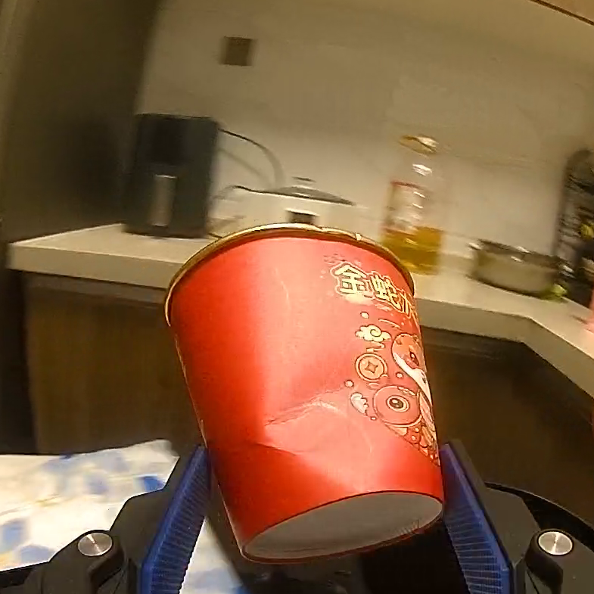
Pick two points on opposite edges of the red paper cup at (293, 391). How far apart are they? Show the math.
True size ≈ 6.1 cm
Opposite edges: (194, 407), (424, 370)
Size in pixels = √((424 − 194)² + (407 − 370)²) = 233 px
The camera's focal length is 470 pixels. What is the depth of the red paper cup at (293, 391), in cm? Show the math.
Depth = focal length × true size / size in pixels = 470 × 6.1 / 233 = 12.3 cm
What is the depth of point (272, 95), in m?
1.189
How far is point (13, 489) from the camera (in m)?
0.370
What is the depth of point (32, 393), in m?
0.842
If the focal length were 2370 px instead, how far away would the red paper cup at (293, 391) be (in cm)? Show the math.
Depth = focal length × true size / size in pixels = 2370 × 6.1 / 233 = 62.0 cm
